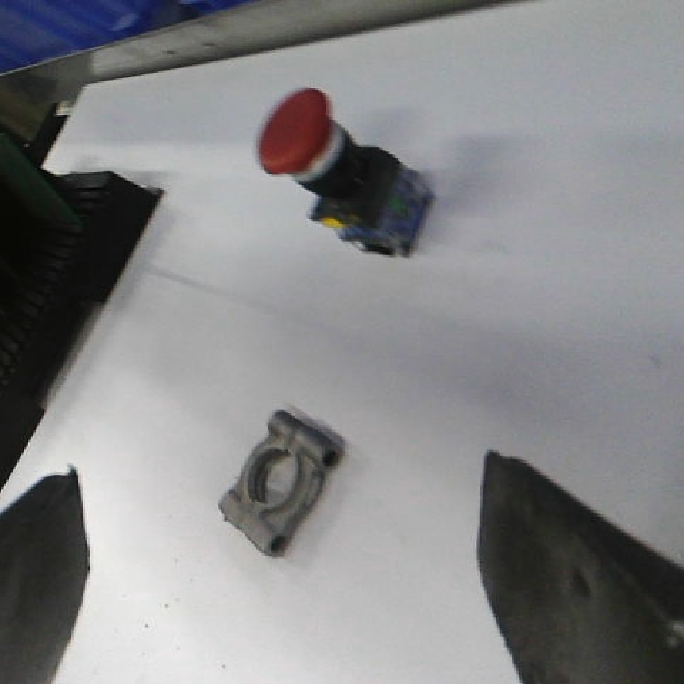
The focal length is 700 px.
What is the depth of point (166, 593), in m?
0.328
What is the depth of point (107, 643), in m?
0.339
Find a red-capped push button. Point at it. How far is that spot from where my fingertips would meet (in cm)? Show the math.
Where the fingertips would meet: at (286, 518), depth ≈ 11.7 cm
Red-capped push button: at (295, 134), depth ≈ 27.7 cm
Forward = object depth − fingertip depth = 27.7 − 11.7 = 16.0 cm
Right of the fingertips ≈ 0.8 cm
Down from the fingertips ≈ -10.7 cm
Total distance = √(forward² + right² + down²) = √(16.0² + 0.8² + (-10.7)²) = 19.3 cm
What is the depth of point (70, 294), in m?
0.486
